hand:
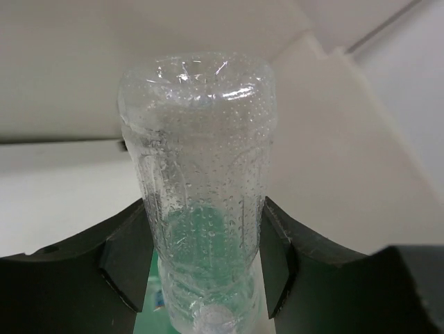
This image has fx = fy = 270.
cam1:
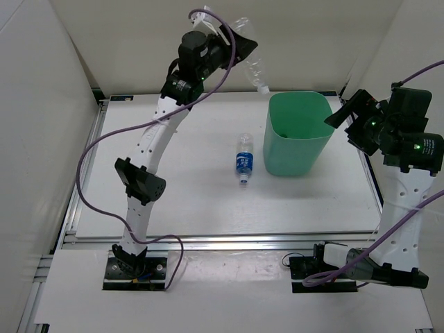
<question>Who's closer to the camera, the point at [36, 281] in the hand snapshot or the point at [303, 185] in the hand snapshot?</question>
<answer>point at [36, 281] in the hand snapshot</answer>
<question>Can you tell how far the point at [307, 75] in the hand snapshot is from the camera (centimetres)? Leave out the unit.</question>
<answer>62.9</answer>
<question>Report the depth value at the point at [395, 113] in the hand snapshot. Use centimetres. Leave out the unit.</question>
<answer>73.1</answer>
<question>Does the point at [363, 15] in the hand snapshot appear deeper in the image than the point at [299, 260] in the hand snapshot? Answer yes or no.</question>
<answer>Yes</answer>
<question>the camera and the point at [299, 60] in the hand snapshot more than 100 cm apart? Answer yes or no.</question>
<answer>No</answer>
